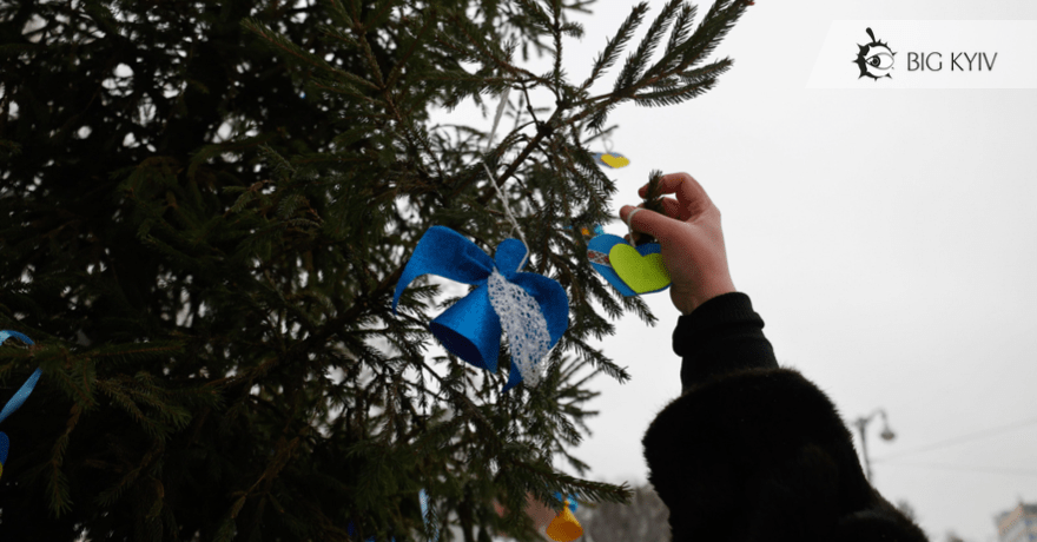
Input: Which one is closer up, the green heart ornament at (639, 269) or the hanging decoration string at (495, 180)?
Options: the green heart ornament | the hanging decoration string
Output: the green heart ornament
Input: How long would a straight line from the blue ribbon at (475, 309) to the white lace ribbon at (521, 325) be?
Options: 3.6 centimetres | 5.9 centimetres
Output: 3.6 centimetres
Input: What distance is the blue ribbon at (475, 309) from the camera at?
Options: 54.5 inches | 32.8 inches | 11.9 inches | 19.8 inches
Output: 19.8 inches
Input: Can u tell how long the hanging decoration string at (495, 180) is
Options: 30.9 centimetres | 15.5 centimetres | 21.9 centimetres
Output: 15.5 centimetres
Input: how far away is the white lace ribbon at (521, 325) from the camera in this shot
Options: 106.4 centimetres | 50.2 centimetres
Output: 50.2 centimetres
